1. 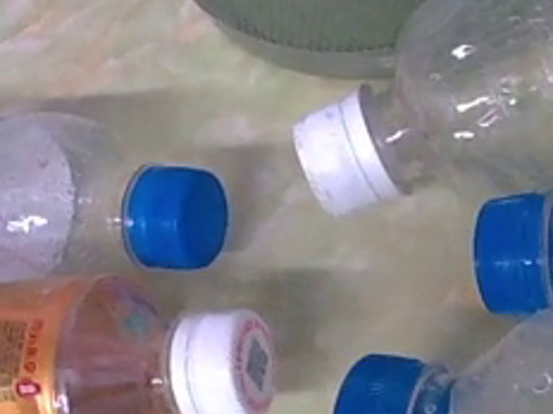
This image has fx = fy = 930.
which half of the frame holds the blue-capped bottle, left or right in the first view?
left
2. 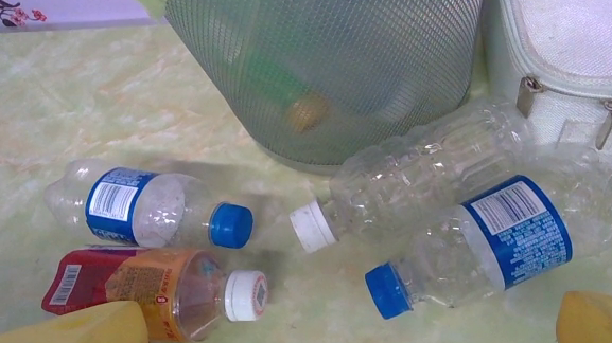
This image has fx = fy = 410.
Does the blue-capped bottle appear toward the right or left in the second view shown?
right
